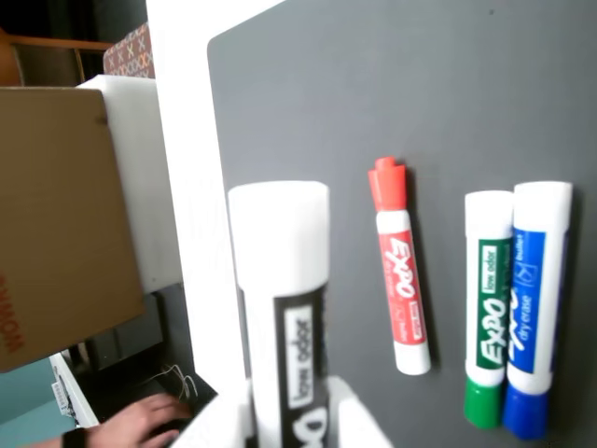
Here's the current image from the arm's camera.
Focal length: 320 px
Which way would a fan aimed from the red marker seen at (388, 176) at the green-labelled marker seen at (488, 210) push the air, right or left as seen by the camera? right
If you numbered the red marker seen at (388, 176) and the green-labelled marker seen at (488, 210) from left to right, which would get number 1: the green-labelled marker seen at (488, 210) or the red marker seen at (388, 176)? the red marker
